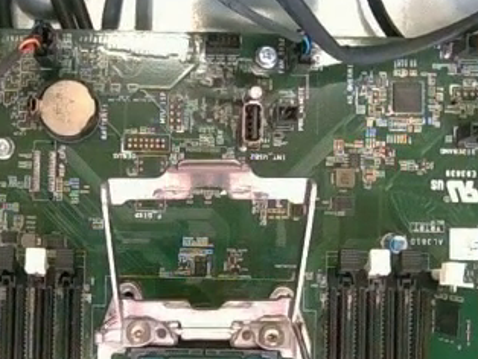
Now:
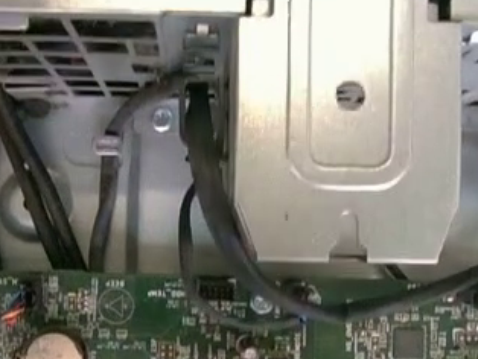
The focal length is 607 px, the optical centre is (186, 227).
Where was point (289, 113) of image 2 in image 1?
out of view
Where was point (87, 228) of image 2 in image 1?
[99, 5]
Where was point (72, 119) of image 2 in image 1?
out of view
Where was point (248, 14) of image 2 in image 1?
out of view
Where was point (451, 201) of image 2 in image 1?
out of view
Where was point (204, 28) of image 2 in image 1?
out of view
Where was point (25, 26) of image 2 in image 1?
out of view
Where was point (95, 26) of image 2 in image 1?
out of view
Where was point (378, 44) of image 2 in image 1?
out of view
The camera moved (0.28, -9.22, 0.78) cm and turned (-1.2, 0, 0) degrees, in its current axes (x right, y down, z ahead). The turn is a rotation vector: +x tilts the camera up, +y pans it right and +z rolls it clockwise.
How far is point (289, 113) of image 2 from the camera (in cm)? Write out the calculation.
In image 1: out of view, so can't triangulate
Depth by eye: about 12.9 cm
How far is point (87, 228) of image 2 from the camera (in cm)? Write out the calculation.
In image 1: (99, 5)
Lens distortion: small
Without the rotation = (99, 5) rotated by (1.2, 0, 0) degrees = (98, -10)
Disparity in y = -10 - 228 = -238 px
Pixels from centre = -10 - 227 = -237 px
Depth = (focal length * move down - pixels from centre * move ahead) / disparity = (607 * (-9.22) - (-237) * 0.78) / (-238) = (-5596.54 - (-184.86)) / (-238) = -5411.68 / (-238) = 22.7 cm
